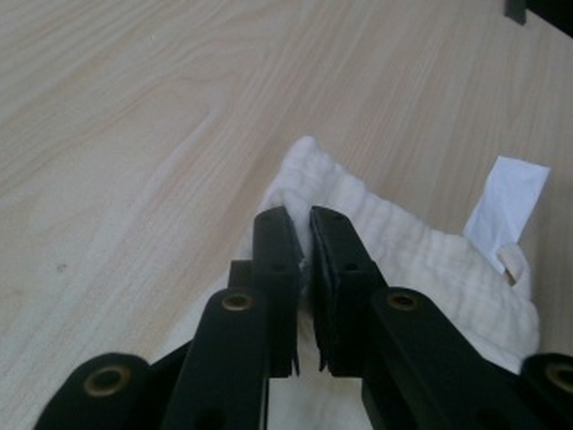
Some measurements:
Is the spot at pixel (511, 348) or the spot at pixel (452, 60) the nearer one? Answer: The spot at pixel (511, 348).
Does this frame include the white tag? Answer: Yes.
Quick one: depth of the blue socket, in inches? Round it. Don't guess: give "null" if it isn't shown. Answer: null
